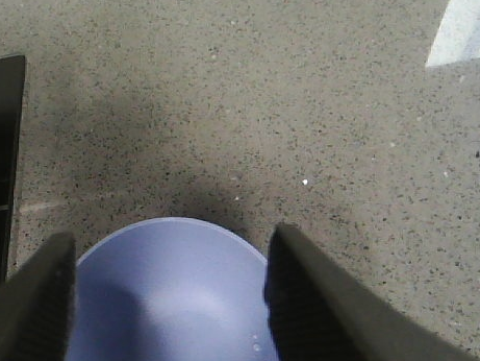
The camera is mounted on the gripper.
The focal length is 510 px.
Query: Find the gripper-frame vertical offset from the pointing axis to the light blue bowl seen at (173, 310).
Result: Down by 16.5 centimetres
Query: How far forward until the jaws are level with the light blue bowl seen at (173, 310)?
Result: Roughly 18.0 centimetres
